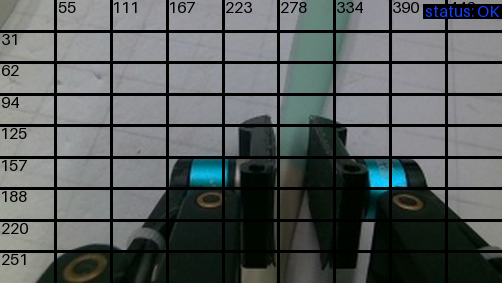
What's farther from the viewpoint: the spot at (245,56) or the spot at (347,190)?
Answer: Probably the spot at (245,56).
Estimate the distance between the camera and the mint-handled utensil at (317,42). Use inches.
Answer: Roughly 4.9 inches from the viewpoint.
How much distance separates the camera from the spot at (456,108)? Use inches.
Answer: Depth: 4.7 inches.
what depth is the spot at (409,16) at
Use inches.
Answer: Around 5.3 inches.
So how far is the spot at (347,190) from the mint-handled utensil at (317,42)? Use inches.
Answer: Roughly 2.8 inches in a straight line.
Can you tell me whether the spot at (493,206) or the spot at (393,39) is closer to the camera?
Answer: The closer one is the spot at (493,206).
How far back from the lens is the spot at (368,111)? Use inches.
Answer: Somewhere near 4.7 inches.
